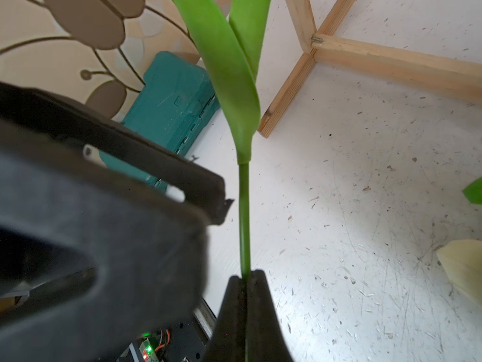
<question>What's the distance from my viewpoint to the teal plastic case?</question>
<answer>About 37.1 centimetres.</answer>
